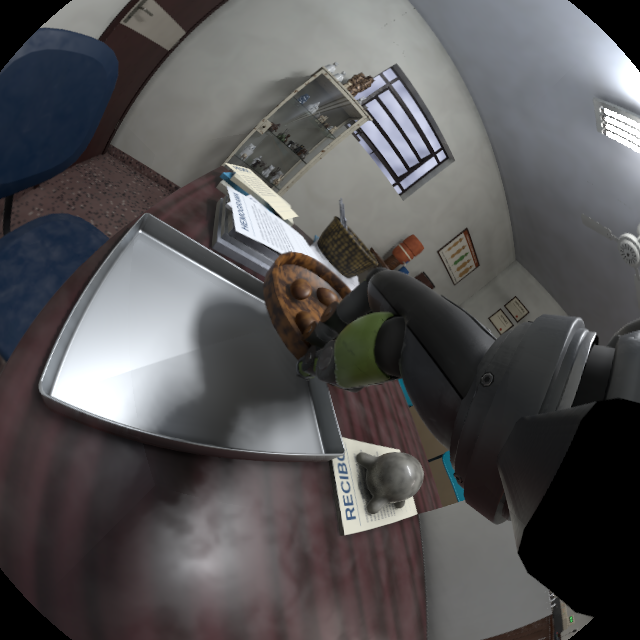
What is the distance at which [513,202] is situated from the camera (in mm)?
2188

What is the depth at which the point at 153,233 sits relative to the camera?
204 mm

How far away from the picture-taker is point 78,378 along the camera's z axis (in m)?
0.091

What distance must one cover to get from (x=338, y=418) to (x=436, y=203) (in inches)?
107.67

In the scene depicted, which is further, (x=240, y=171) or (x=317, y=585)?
(x=240, y=171)

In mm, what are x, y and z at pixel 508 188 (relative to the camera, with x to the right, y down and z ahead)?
(2341, -1633, 2077)

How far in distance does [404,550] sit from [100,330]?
0.379 metres

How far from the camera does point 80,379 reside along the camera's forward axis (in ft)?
0.301

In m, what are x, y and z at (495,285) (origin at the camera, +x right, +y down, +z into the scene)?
(2.974, -0.585, 3.368)

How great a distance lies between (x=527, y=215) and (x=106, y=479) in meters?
3.644

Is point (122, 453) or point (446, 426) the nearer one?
point (446, 426)

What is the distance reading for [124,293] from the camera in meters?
0.150

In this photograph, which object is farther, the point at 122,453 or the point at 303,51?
the point at 303,51

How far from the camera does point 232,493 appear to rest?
129 millimetres

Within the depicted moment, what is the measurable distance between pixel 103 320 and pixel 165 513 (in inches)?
5.21

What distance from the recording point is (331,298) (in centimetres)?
26.1

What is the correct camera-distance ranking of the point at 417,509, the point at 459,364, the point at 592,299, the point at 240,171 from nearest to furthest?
the point at 459,364 < the point at 417,509 < the point at 240,171 < the point at 592,299

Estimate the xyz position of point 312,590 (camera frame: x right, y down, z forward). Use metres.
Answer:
(-0.006, 0.204, 0.101)

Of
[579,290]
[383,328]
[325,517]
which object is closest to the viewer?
[383,328]

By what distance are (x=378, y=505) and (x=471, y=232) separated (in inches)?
133.41

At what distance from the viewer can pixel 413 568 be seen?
17.3 cm

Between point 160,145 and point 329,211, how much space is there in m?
1.651

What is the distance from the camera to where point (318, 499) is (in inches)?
6.91
